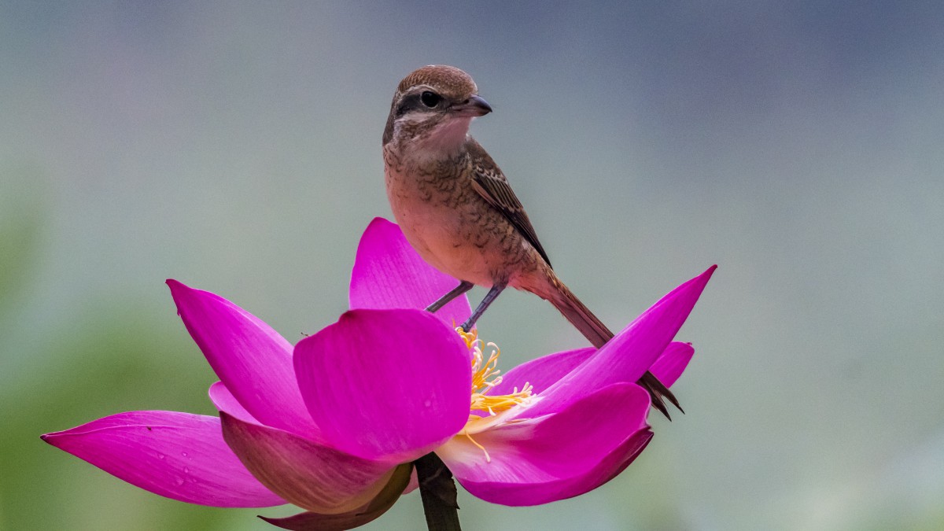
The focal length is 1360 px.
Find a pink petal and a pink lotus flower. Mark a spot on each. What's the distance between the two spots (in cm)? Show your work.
Pink petal: at (167, 456), depth: about 46.2 cm
Pink lotus flower: at (387, 403), depth: about 43.3 cm
Offset in the image plane: about 7.9 cm
Depth offset = 46.2 - 43.3 = 2.9 cm
Straight-line distance = sqrt(offset in the image plane^2 + depth offset^2) = sqrt(7.9^2 + 2.9^2) = 8.4 cm
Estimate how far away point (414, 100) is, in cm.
58.9
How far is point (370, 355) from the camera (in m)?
0.430
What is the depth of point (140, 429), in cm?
46.1
